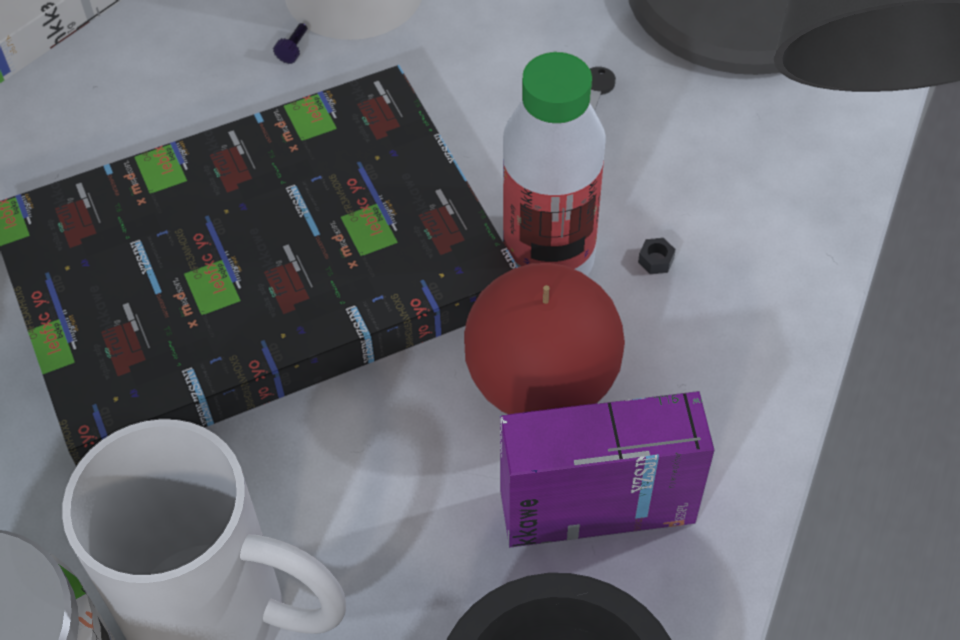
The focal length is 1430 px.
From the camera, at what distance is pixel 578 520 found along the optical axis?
2.035 ft

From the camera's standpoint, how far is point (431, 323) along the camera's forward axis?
685 mm

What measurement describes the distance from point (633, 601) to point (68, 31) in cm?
46.8

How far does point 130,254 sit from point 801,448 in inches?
13.13

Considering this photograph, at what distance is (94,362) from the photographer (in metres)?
0.665

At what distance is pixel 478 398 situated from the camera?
0.678m

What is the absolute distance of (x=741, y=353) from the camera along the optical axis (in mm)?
690

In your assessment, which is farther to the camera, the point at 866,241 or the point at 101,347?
the point at 866,241

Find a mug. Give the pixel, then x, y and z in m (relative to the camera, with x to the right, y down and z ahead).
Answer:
(170,521), at (-0.131, 0.085, 0.608)

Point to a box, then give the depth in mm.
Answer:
(603, 468), 583 mm

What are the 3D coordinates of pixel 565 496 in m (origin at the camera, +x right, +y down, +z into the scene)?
(0.036, 0.074, 0.599)

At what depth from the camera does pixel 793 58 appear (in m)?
0.525

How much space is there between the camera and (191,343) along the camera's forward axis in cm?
67.0

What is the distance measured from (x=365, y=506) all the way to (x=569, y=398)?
4.15 inches

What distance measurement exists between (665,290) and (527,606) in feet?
0.663

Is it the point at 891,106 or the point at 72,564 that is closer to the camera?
the point at 72,564

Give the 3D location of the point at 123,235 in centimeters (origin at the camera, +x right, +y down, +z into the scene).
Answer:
(-17.5, -4.2, 70.5)

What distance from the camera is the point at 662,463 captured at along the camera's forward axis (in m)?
0.586
